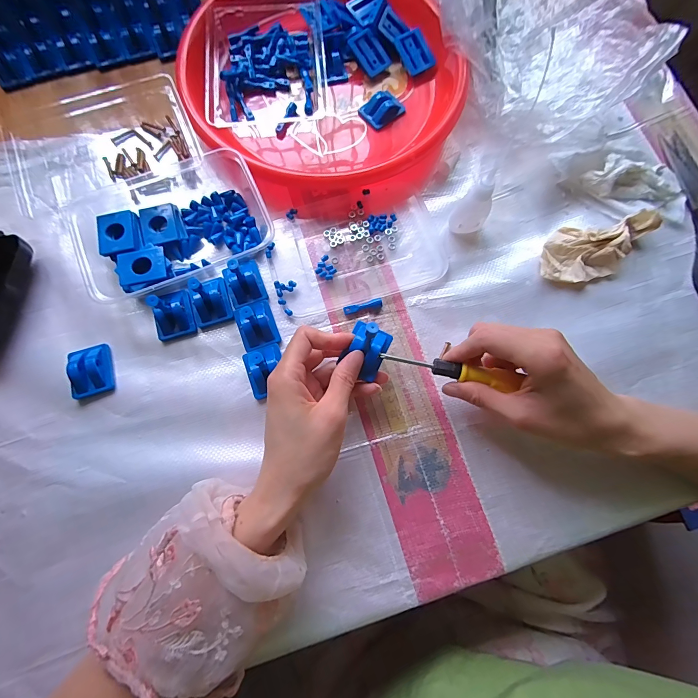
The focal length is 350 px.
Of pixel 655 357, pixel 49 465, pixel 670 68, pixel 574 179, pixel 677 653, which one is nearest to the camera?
pixel 49 465

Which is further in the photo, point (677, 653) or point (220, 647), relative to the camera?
point (677, 653)

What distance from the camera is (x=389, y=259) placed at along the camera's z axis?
1.135 feet

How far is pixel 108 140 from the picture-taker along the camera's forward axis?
0.377m

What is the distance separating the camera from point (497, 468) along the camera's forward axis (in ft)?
0.987

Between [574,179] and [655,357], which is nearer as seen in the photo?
[655,357]

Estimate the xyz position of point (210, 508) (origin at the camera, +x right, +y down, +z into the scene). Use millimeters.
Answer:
(-91, 104, 227)

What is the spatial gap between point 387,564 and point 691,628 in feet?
4.966

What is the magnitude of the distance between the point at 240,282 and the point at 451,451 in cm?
24.2

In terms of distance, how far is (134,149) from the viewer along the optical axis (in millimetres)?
374

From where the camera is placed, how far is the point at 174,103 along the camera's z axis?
0.357 meters

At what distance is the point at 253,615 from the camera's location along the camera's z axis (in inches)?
8.35

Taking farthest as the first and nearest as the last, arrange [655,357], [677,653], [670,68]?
[677,653]
[670,68]
[655,357]

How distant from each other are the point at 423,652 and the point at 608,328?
0.379m

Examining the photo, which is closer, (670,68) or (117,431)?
(117,431)

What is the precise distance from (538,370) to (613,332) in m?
0.160

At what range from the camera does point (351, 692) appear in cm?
39.4

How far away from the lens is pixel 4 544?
0.276m

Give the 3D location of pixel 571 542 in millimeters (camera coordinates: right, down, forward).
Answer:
(186, 161, 289)

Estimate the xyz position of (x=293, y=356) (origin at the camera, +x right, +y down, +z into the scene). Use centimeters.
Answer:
(-4.1, 0.6, 25.8)

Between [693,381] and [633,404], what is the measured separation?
0.127 metres

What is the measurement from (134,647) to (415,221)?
0.389 m

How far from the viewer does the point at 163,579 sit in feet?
0.666
